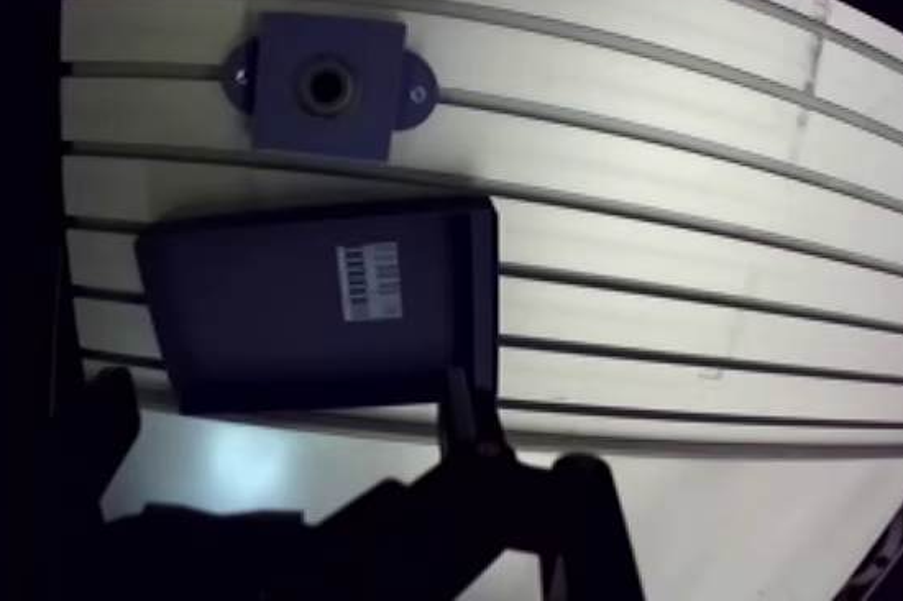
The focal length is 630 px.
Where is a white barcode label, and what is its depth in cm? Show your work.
Location: (370, 273)
Edges: (340, 285), (400, 279)
Apparent size = √((400 − 340)² + (285 − 279)²) = 60 px
Physical size ≈ 3.7 cm
Depth = focal length × physical size / apparent size = 630 × 3.7 / 60 = 38.9 cm
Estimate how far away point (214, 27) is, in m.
0.32
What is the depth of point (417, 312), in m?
0.39
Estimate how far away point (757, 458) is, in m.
0.45
